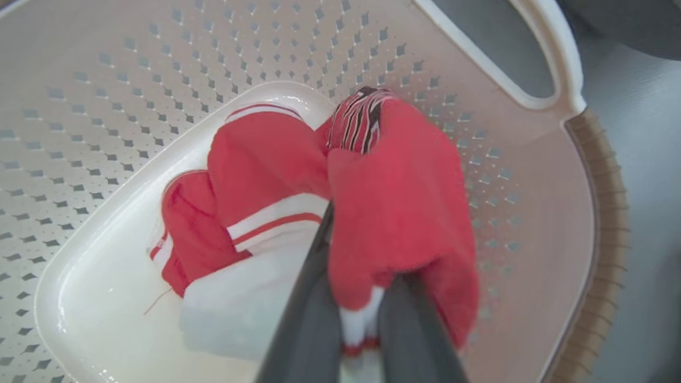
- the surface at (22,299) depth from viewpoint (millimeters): 204
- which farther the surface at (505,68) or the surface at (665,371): surface at (665,371)
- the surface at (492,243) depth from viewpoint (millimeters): 165
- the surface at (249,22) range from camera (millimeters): 187
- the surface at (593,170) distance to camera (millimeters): 122
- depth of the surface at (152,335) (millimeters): 226
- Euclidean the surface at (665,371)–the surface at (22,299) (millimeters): 521
